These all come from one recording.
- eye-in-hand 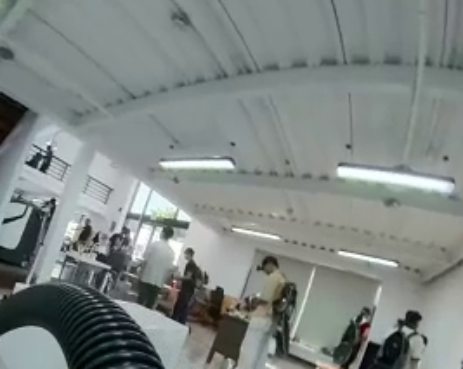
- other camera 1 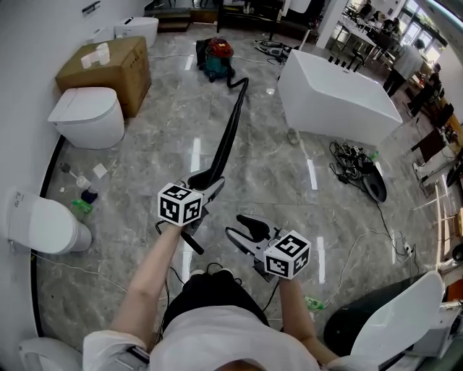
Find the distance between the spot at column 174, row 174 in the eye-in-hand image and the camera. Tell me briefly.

Close to 503 cm.

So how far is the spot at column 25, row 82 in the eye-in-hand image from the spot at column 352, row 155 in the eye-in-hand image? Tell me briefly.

Roughly 422 cm.

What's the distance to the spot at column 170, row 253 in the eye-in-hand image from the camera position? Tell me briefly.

Around 373 cm.

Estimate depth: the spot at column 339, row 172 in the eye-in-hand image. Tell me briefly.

About 302 cm.

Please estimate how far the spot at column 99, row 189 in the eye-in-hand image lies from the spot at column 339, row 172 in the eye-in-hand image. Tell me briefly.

Close to 426 cm.

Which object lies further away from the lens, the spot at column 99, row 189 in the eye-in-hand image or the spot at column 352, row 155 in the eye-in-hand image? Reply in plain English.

Looks like the spot at column 99, row 189 in the eye-in-hand image.

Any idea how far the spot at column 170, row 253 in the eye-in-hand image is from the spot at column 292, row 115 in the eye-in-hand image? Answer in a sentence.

My estimate is 241 cm.

